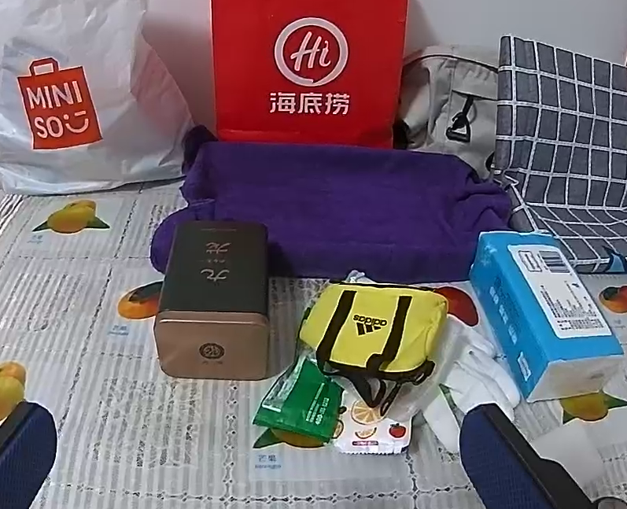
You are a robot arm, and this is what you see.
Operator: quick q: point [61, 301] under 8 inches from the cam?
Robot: no
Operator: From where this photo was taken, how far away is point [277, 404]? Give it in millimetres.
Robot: 337 millimetres or so.
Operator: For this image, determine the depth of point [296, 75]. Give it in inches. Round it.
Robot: Looks like 22 inches.
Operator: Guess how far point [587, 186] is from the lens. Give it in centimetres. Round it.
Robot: It's roughly 61 centimetres from the lens.
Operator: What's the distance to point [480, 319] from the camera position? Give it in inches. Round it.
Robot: About 17 inches from the camera.
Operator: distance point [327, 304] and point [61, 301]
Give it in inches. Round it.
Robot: About 10 inches.
